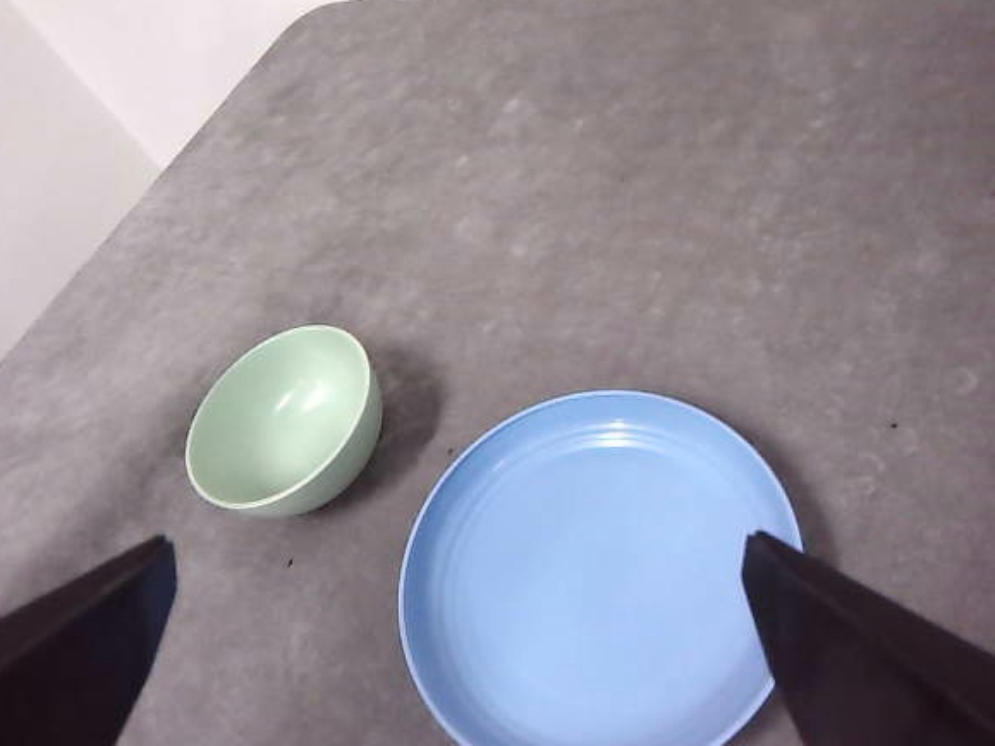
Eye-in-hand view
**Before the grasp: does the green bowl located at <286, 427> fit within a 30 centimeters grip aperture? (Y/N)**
Y

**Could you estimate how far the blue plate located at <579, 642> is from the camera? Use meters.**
about 0.378 meters

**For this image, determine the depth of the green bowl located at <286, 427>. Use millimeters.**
about 558 millimeters

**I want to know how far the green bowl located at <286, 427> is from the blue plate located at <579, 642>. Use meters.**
about 0.273 meters

